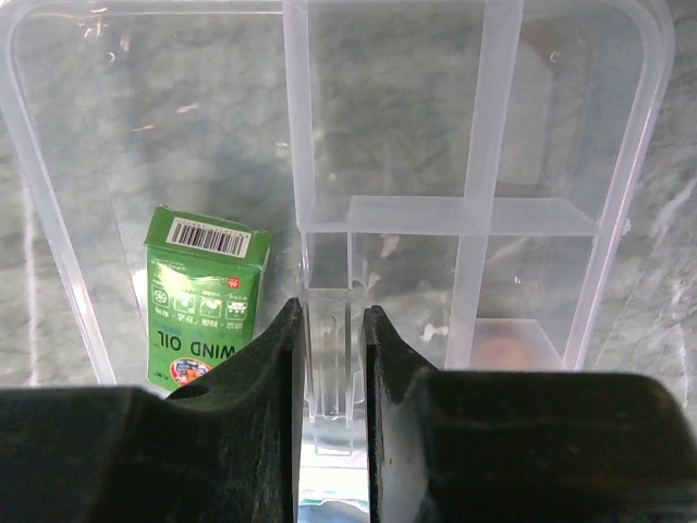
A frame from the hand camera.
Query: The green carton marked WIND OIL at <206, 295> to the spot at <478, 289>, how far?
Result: Approx. 9.2 centimetres
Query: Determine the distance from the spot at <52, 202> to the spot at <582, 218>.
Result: Approx. 18.4 centimetres
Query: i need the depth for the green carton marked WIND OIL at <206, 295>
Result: Approx. 12.6 centimetres
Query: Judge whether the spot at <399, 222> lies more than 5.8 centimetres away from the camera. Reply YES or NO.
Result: YES
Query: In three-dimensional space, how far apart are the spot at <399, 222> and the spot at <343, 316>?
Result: Approx. 3.6 centimetres
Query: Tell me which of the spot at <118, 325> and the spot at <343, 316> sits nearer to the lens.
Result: The spot at <343, 316>
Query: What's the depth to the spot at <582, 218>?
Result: Approx. 14.3 centimetres
